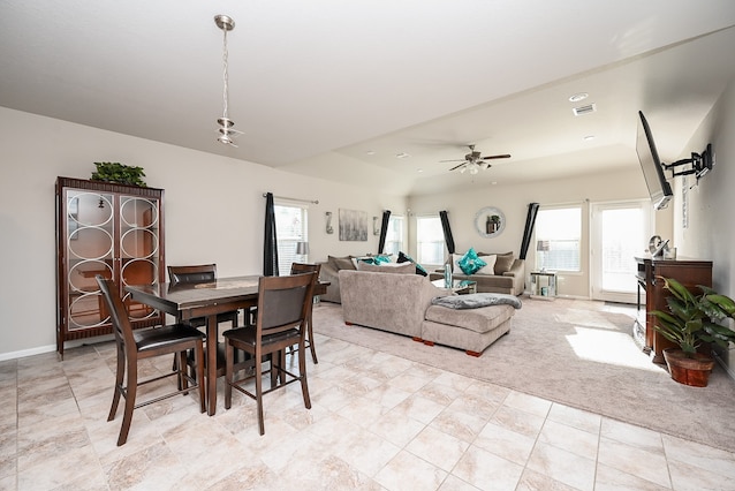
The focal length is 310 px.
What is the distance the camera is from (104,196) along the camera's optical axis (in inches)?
134

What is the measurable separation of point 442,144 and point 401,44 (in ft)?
10.5

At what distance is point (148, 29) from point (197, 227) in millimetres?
3004

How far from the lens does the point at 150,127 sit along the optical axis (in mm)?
3695

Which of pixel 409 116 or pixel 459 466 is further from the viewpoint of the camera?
pixel 409 116

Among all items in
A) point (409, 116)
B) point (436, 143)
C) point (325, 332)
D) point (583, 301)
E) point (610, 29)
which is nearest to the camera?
point (610, 29)

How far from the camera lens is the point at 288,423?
2054 mm

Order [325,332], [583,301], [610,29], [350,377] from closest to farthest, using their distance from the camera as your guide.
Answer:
[610,29]
[350,377]
[325,332]
[583,301]

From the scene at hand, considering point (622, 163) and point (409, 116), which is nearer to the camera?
point (409, 116)

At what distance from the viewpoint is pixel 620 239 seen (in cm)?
613

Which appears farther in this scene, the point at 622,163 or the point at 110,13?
the point at 622,163

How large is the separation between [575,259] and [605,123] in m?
3.32

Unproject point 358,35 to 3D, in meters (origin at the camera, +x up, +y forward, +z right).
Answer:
(1.45, 2.12, -0.06)

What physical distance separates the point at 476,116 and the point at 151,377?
15.0ft

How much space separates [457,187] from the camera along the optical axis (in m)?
7.97

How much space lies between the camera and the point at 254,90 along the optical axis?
2.87 m

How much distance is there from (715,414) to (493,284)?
4317 mm

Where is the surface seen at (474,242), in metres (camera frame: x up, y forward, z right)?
(0.07, 7.95, 2.77)

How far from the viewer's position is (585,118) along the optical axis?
13.2 feet

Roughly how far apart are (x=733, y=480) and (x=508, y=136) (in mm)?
4325

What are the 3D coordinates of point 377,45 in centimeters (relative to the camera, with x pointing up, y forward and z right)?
(145, 223, 7)

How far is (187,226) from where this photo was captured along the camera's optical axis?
4.48 metres

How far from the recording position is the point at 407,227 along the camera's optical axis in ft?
30.5
